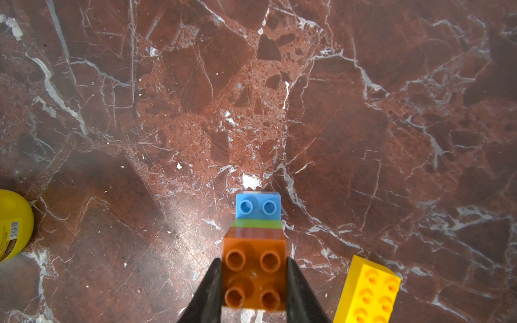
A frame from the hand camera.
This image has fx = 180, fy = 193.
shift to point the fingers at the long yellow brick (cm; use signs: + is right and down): (9.4, 7.0)
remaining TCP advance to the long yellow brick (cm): 2.8
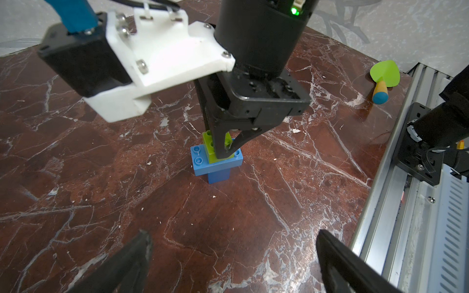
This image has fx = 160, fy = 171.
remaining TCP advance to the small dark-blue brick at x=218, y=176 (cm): 13.6
